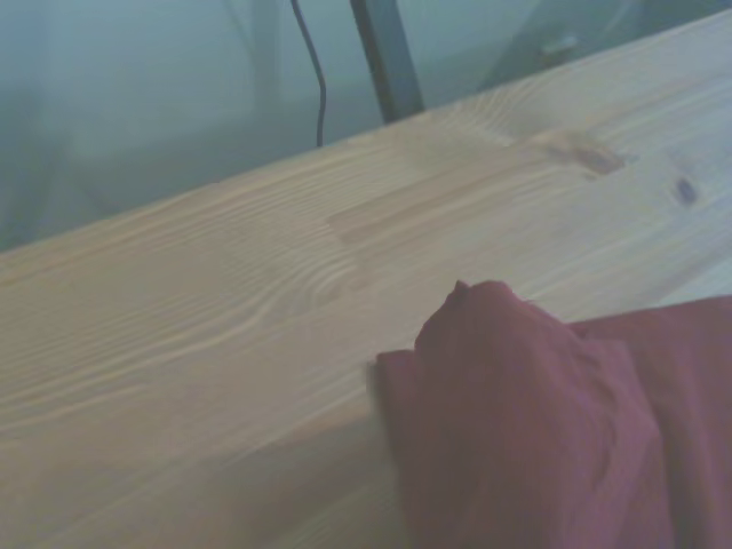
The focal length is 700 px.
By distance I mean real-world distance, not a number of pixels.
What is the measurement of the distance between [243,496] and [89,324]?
101 millimetres

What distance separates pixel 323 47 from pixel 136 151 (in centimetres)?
23.6

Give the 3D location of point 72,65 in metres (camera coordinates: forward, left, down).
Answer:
(0.647, 0.265, -0.194)

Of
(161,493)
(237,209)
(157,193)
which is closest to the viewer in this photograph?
(161,493)

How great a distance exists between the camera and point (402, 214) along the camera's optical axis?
38.2 cm

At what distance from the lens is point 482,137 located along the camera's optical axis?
42.8cm

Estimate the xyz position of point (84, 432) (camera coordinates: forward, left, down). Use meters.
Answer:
(0.284, 0.112, 0.062)

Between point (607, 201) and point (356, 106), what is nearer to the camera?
point (607, 201)

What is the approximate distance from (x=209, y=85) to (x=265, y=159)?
0.155 metres

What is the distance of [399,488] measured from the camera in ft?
0.990

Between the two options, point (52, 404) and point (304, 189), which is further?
point (304, 189)

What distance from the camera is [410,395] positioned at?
1.038 ft

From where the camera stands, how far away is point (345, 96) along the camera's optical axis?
34.58 inches

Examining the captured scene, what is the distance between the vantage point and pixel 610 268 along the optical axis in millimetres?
397

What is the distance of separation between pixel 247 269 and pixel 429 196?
0.377ft

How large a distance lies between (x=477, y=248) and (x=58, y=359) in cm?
21.3

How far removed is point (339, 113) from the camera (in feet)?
2.939

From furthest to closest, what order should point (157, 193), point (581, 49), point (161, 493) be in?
1. point (581, 49)
2. point (157, 193)
3. point (161, 493)

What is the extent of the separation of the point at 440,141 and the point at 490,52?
2.134ft

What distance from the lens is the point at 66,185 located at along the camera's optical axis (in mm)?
752

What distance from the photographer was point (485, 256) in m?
0.380

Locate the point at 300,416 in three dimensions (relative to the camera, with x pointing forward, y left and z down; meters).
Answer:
(0.309, 0.028, 0.061)

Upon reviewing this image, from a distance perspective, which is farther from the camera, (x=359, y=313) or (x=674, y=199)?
(x=674, y=199)
